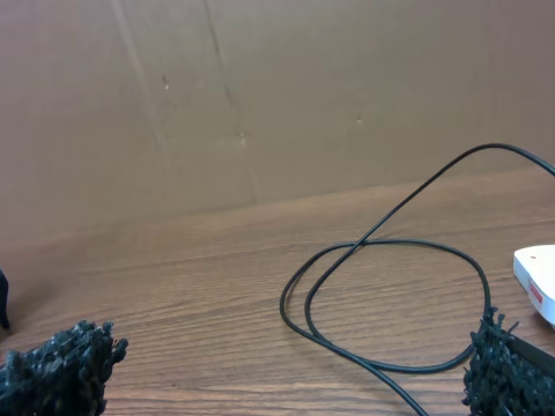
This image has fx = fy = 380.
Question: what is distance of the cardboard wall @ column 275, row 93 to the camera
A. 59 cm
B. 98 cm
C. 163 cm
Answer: A. 59 cm

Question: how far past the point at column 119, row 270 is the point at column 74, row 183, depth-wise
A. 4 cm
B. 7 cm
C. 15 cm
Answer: C. 15 cm

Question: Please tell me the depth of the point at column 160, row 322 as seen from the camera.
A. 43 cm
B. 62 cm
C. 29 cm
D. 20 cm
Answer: A. 43 cm

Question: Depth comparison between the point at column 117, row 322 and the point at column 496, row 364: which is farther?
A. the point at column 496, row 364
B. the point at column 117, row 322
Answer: B. the point at column 117, row 322

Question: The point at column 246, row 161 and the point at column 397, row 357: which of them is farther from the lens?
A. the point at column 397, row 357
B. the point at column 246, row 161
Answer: B. the point at column 246, row 161

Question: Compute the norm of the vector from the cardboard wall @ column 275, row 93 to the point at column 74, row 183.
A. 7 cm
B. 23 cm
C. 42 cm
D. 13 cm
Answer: C. 42 cm

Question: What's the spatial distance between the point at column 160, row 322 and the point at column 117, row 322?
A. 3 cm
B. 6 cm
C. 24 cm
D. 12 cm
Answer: B. 6 cm

